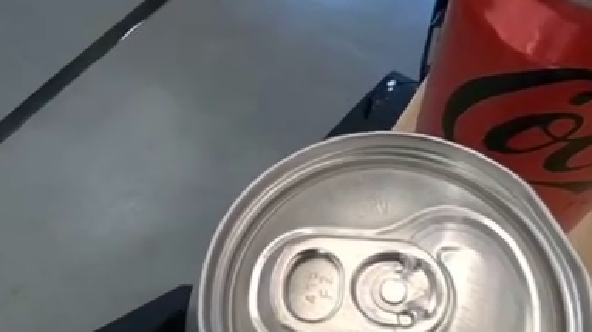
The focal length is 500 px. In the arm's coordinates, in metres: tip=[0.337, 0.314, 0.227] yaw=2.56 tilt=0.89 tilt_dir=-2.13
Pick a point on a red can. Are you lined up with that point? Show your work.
Red can: at (580, 81)
Going straight down, the gripper lands at: (344, 311)
Error right in the image: about 0.049 m
Error up in the image: about 0.038 m
Image right, in the arm's axes = (cos(yaw), sin(yaw)) = (cos(2.56), sin(2.56)) = (-0.836, 0.549)
Image up, in the arm's axes = (-sin(yaw), cos(yaw)) = (-0.549, -0.836)
Move = error right * image right + error up * image up = 0.049 * (-0.836, 0.549) + 0.038 * (-0.549, -0.836) = (-0.062, -0.005) m
New position = tip + move = (0.337, 0.314) + (-0.062, -0.005) = (0.275, 0.309) m
Distance to move = sqrt((-0.062)^2 + (-0.005)^2) = 0.062 m
Lined up (within 0.02 m)? 0.062 >= 0.02, so no
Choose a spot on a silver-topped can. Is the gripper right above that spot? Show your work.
Silver-topped can: at (394, 304)
Going straight down, the gripper lands at: (344, 311)
Error right in the image: about 0.005 m
Error up in the image: about -0.013 m
Image right, in the arm's axes = (cos(yaw), sin(yaw)) = (cos(2.56), sin(2.56)) = (-0.836, 0.549)
Image up, in the arm's axes = (-sin(yaw), cos(yaw)) = (-0.549, -0.836)
Move = error right * image right + error up * image up = 0.005 * (-0.836, 0.549) + (-0.013) * (-0.549, -0.836) = (0.003, 0.014) m
New position = tip + move = (0.337, 0.314) + (0.003, 0.014) = (0.340, 0.328) m
Distance to move = sqrt(0.003^2 + 0.014^2) = 0.014 m
Lined up (within 0.02 m)? 0.014 < 0.02, so yes
